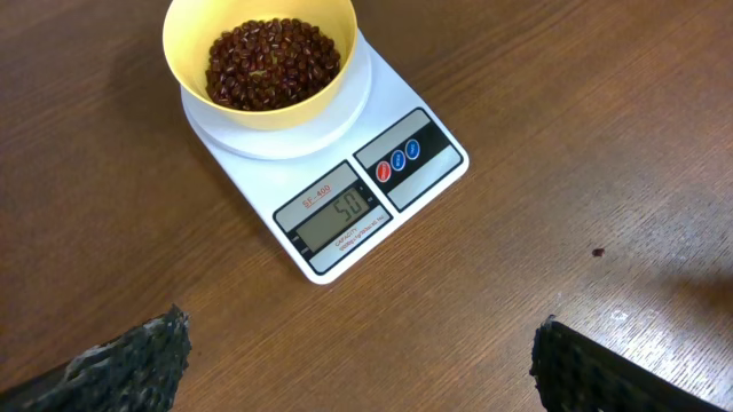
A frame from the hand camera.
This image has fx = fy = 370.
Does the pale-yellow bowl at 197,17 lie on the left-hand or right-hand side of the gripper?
left
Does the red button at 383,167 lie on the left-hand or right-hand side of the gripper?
right
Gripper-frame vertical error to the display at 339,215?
down 5.2 cm
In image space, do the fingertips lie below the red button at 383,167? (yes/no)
yes
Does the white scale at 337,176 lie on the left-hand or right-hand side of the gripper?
left
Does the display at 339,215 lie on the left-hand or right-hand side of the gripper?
left
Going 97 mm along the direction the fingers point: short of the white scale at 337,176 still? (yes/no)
yes
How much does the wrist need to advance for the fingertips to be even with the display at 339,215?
16.7 cm
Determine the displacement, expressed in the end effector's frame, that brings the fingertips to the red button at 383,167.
right 1.2 cm, down 2.4 cm and forward 19.2 cm
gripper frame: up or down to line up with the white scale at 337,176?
down
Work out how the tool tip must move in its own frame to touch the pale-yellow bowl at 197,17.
left 11.4 cm, up 7.7 cm and forward 20.8 cm
